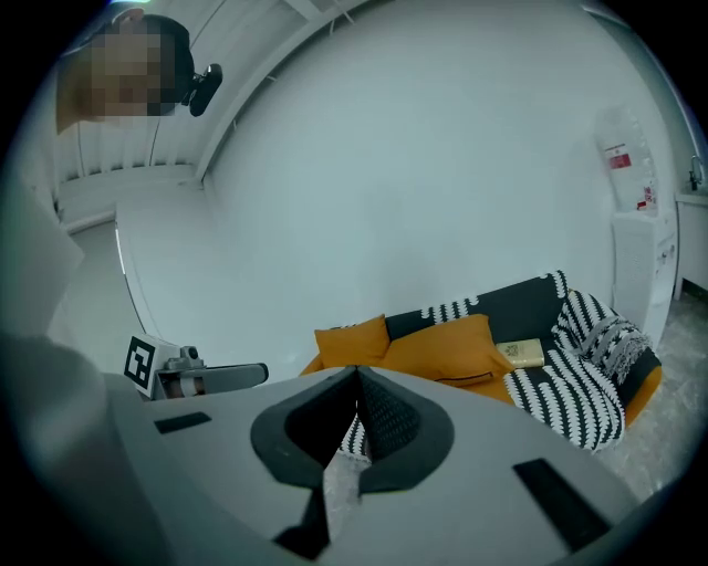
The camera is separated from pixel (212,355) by 114.7 cm.
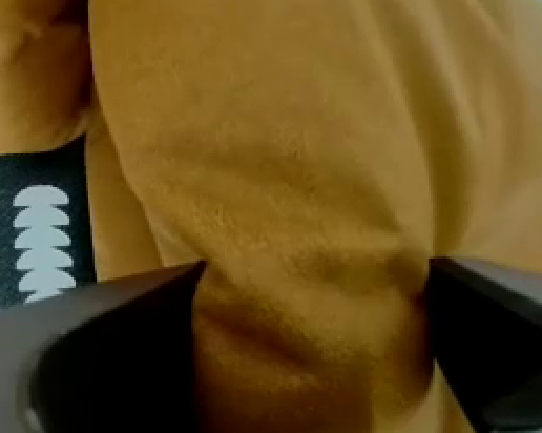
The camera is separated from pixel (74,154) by 26.4 cm.
